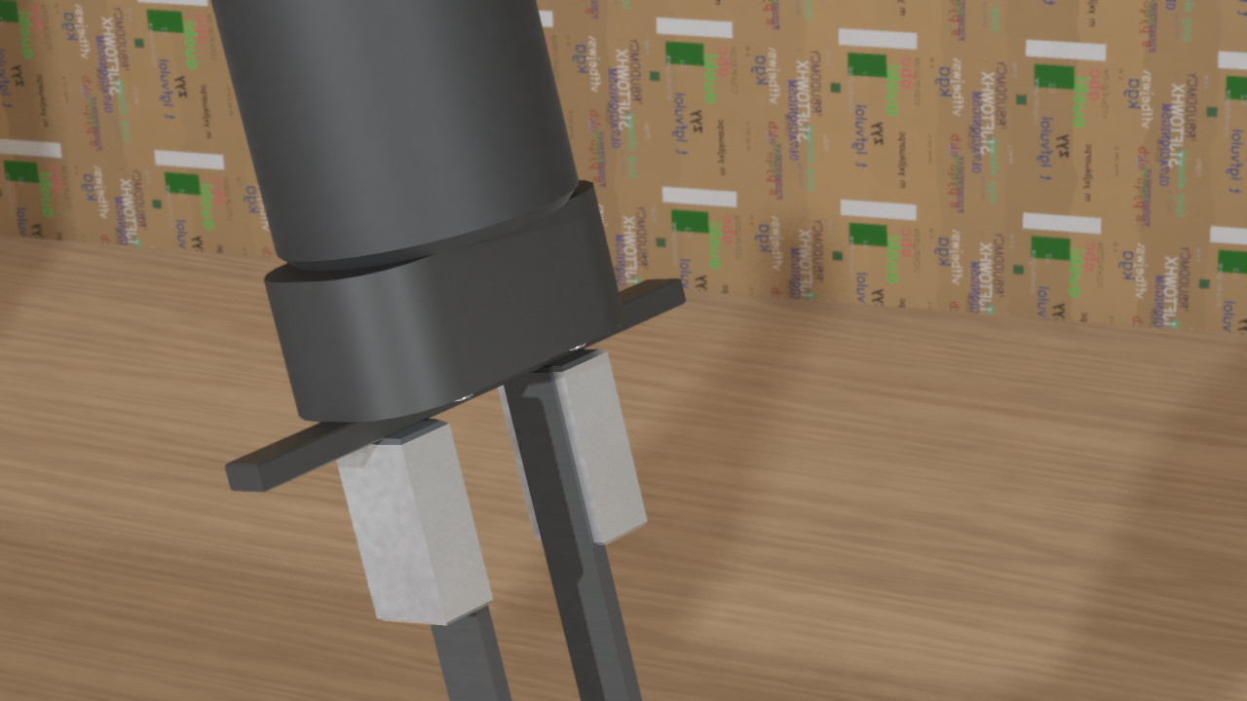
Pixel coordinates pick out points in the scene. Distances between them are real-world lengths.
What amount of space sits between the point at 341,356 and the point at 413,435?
0.076ft

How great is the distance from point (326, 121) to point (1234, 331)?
242.8 cm

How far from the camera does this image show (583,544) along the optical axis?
74.3 cm

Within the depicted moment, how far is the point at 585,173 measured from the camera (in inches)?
123.16

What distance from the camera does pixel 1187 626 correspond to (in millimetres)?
2605

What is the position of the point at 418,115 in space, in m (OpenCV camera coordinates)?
(-0.041, -0.047, 0.682)

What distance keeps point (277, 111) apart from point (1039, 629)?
1976mm

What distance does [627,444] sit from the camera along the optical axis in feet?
2.44

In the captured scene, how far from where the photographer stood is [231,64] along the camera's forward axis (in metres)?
0.70

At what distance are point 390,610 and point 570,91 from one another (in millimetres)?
2393

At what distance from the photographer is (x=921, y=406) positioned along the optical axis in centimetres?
293.7

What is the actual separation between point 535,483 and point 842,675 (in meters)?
1.84

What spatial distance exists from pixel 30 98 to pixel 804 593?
1004mm

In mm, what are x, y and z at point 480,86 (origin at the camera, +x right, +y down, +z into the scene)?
(-29, -53, 686)

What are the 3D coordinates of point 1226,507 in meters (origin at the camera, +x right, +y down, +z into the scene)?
(0.488, 0.127, 2.763)

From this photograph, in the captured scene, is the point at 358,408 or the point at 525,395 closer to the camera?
the point at 358,408

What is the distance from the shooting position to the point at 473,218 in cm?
68.8

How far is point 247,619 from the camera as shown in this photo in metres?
2.67

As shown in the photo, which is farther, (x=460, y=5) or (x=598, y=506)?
(x=598, y=506)

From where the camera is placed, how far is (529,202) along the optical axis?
69.5 cm
